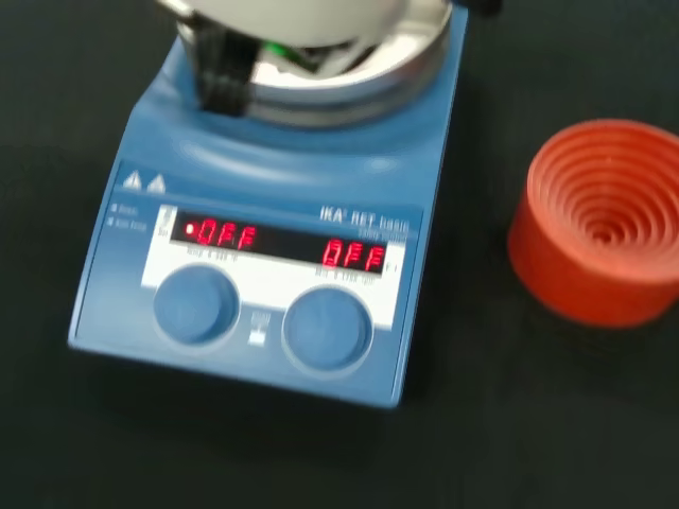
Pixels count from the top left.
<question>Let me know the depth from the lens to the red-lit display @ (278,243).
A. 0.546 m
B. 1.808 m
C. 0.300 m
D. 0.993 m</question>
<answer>C</answer>
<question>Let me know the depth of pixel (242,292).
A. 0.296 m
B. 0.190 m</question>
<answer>A</answer>
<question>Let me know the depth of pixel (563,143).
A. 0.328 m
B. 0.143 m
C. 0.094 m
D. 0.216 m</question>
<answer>A</answer>
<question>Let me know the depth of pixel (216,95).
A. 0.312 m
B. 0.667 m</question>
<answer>A</answer>
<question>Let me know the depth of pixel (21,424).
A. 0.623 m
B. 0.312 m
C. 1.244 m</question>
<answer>B</answer>
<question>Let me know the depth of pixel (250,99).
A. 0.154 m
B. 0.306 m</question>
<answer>B</answer>
